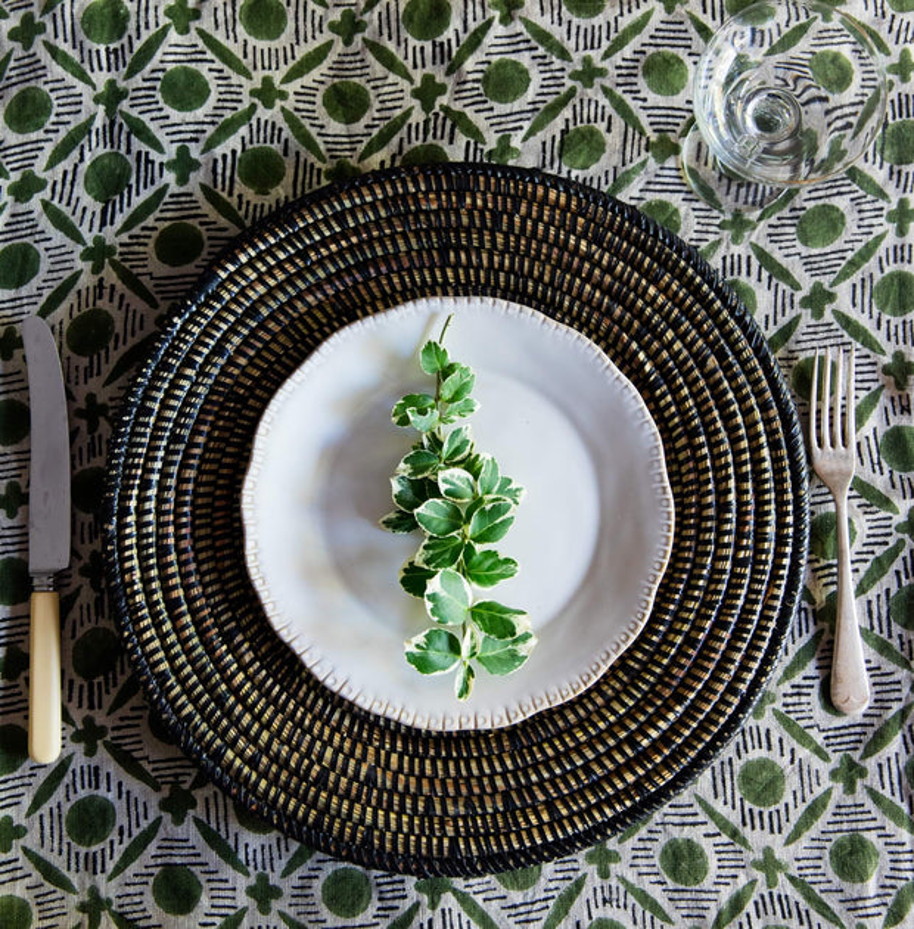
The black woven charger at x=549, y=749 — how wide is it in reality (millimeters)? 362
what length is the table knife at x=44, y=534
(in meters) 0.230
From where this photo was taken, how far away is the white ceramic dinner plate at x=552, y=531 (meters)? 0.733
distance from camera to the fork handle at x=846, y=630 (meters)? 0.754
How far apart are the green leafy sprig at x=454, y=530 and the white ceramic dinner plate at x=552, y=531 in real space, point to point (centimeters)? 6.9
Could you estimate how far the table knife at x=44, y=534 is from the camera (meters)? 0.743
